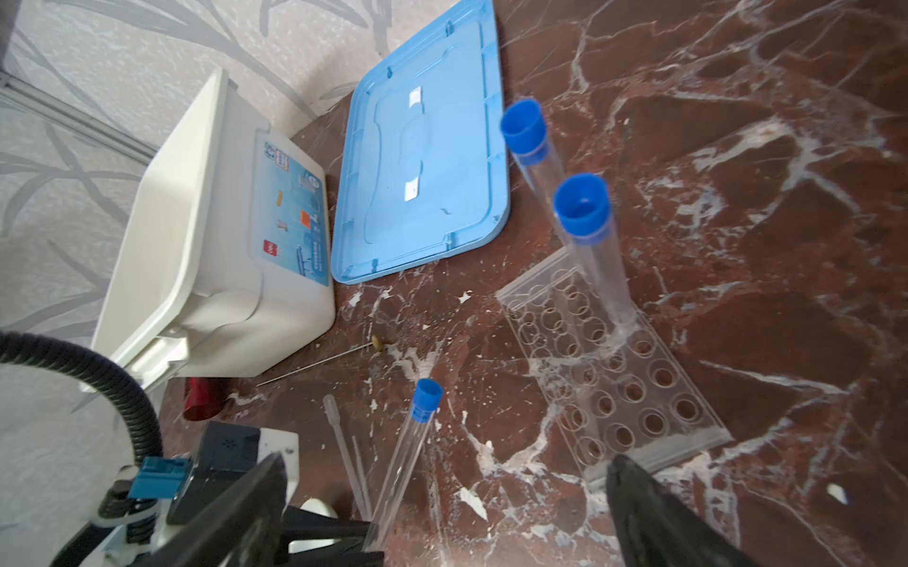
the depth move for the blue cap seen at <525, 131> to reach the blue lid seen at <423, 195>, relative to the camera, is farther
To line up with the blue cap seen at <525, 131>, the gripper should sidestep right.
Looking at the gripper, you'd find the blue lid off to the left in this shot.
